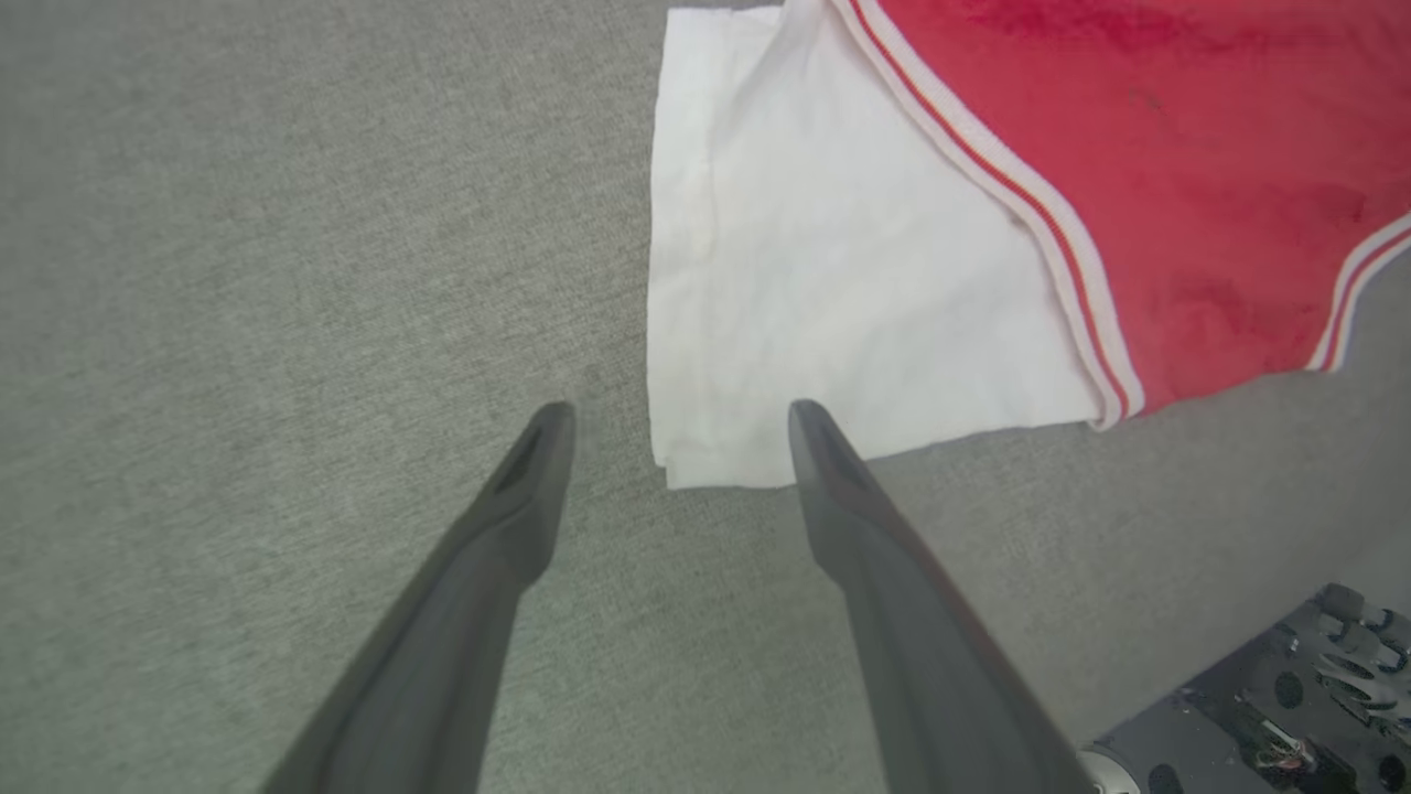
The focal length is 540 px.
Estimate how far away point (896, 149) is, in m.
0.155
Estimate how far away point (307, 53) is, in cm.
15.0
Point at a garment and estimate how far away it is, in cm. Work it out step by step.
Location: (850, 290)
Edge pixels: (650, 254), (1019, 223)
Size in the image = sqrt((1019 - 650)^2 + (254 - 223)^2) = 370 px
Real size: about 10.8 cm
Distance = focal length * real size / size in the image = 540 * 10.8 / 370 = 15.8 cm
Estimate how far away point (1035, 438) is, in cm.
15.1
